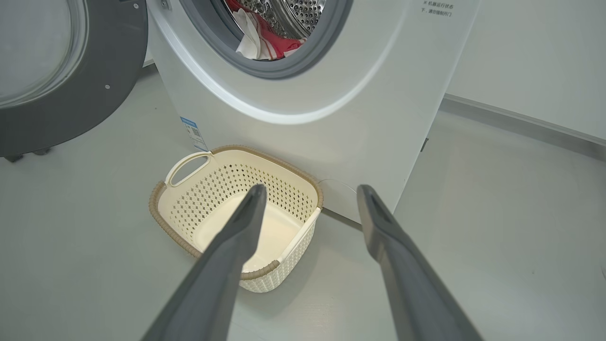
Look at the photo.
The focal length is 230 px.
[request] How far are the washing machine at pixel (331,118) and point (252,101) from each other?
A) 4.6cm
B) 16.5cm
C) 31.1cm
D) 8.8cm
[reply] B
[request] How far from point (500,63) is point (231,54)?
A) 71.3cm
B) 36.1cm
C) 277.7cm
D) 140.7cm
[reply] A
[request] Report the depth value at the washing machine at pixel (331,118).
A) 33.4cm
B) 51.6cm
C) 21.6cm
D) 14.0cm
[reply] A
